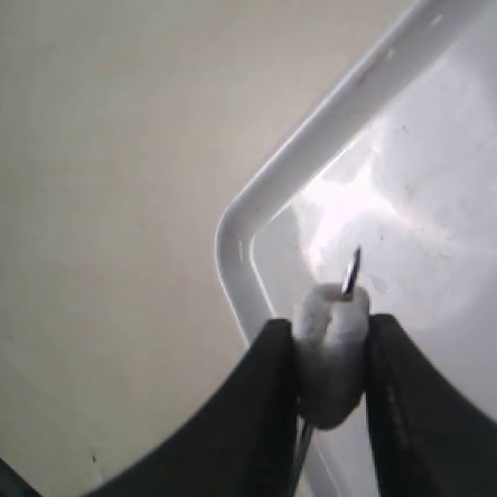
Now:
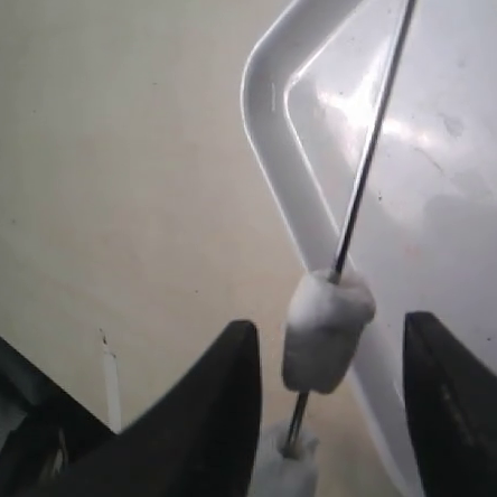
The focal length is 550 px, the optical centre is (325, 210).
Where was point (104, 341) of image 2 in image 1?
[93, 459]
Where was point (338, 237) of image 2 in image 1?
hidden
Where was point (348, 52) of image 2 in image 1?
[298, 218]
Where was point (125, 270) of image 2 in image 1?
[115, 391]
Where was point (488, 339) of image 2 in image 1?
hidden
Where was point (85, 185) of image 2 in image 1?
[79, 310]
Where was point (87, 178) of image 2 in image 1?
[81, 305]
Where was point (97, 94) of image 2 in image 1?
[93, 232]
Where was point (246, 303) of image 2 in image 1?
hidden
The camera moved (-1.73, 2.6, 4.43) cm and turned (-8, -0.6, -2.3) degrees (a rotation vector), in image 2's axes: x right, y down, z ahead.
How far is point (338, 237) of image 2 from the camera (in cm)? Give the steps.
In image 1: hidden, so can't triangulate
Depth by eye ≈ 21.6 cm
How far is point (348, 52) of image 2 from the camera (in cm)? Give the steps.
In image 1: (298, 218)
Lens distortion: small
With the camera's turn undone = (298, 218) rotated by (8, 0.6, 2.3) degrees = (305, 140)
Parallax in y = 140 - 52 = 88 px
Pixels from centre = 140 - 210 = -70 px
Depth = (focal length · move down - pixels from centre · move ahead) / parallax = (550 · 2.6 - (-70) · 4.43) / 88 = (1430 - (-310.1)) / 88 = 1740.1 / 88 = 19.8 cm
